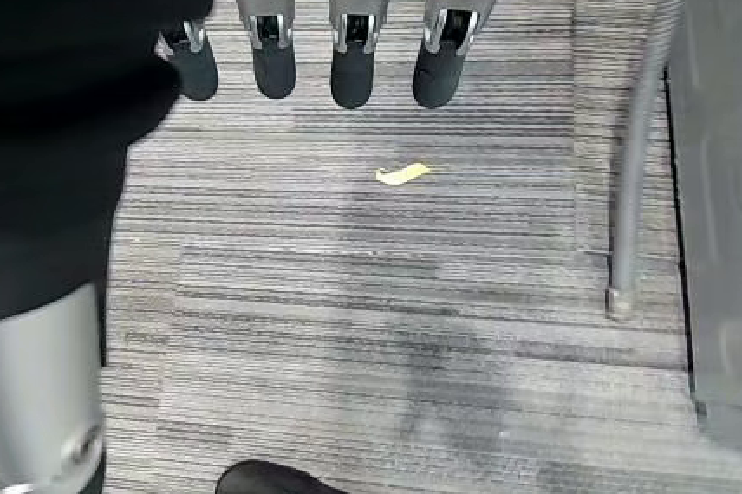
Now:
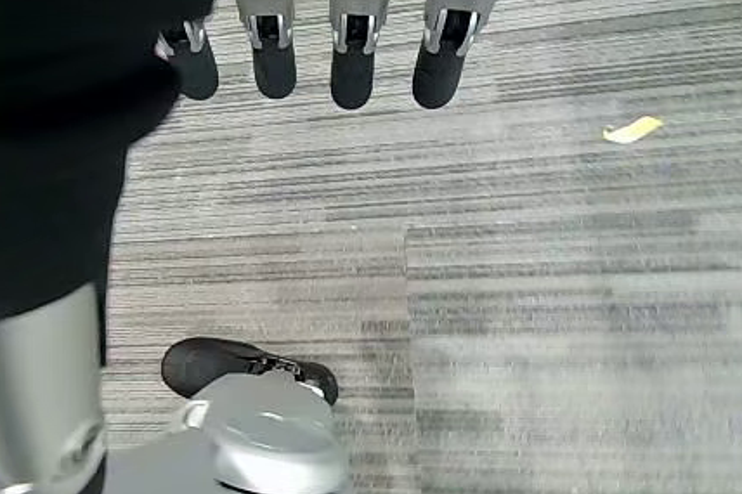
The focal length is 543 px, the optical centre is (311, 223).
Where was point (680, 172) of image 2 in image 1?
[435, 219]
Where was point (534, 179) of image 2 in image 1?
[308, 211]
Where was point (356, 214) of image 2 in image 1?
[141, 225]
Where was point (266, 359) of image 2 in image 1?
hidden
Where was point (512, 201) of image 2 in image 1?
[282, 230]
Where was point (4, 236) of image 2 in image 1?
on the gripper
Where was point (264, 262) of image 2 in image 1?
hidden
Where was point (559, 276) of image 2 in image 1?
[309, 306]
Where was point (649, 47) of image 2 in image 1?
hidden
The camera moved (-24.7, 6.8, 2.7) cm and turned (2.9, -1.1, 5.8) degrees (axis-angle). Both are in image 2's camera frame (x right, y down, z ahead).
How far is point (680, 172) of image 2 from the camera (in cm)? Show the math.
In image 1: (435, 219)
Lens distortion: small
Corrected for the turn = (435, 219) rotated by (-2.9, 1.1, -5.8) degrees = (446, 233)
Parallax in x = 446 - 680 = -234 px
Pixels from centre = 446 - 311 = 135 px
Depth = (focal length * move right - pixels from centre * move ahead) / parallax = (543 * (-24.7) - 135 * 2.7) / (-234) = (-13412.1 - 364.5) / (-234) = -13776.6 / (-234) = 58.9 cm
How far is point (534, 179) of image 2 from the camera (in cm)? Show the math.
In image 1: (308, 211)
Lens distortion: small
Corrected for the turn = (308, 211) rotated by (-2.9, 1.1, -5.8) degrees = (319, 238)
Parallax in x = 319 - 534 = -215 px
Pixels from centre = 319 - 311 = 8 px
Depth = (focal length * move right - pixels from centre * move ahead) / parallax = (543 * (-24.7) - 8 * 2.7) / (-215) = (-13412.1 - 21.6) / (-215) = -13433.7 / (-215) = 62.5 cm
